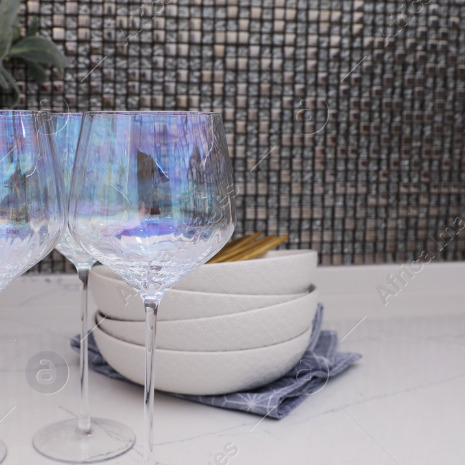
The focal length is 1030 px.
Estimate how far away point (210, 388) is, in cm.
70.4
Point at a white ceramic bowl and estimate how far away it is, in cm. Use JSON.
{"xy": [222, 327], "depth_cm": 69.4}
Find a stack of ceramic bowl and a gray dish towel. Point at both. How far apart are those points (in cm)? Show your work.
Stack of ceramic bowl: at (213, 323), depth ~ 69.1 cm
Gray dish towel: at (268, 393), depth ~ 70.8 cm
Gap in the image plane ~ 6.3 cm
Depth gap = 70.8 - 69.1 = 1.7 cm
Distance = sqrt(gap in the image plane**2 + depth gap**2) = sqrt(6.3**2 + 1.7**2) = 6.5 cm
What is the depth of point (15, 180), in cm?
51.9
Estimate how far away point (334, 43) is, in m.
0.977
